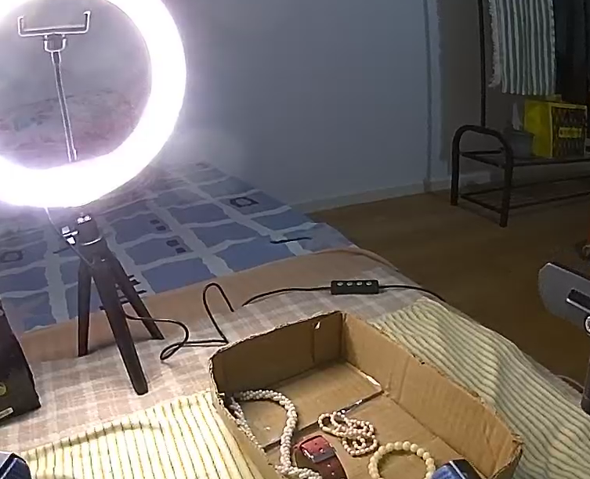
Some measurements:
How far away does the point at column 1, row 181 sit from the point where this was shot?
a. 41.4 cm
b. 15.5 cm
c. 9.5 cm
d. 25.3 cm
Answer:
a. 41.4 cm
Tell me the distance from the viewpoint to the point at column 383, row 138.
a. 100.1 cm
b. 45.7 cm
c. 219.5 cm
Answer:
c. 219.5 cm
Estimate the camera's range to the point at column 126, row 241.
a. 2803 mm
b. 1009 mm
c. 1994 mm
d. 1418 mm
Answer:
b. 1009 mm
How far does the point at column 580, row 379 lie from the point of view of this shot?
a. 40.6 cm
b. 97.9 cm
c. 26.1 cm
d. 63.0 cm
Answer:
b. 97.9 cm
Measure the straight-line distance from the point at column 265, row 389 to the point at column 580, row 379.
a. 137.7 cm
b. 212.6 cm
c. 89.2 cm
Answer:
c. 89.2 cm
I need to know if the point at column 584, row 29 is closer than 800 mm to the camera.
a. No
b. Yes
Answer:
a. No
